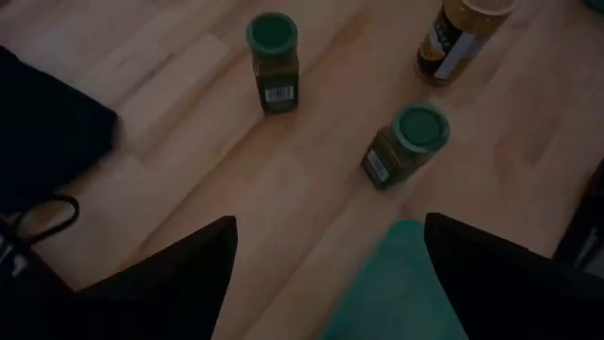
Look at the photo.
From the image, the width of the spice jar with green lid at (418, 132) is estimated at 1.8 in.
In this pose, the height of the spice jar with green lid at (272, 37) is 4.3 in.
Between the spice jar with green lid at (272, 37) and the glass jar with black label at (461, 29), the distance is 7.1 in.
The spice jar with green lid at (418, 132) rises 4.3 in from the table.
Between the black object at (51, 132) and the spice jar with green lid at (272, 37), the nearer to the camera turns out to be the spice jar with green lid.
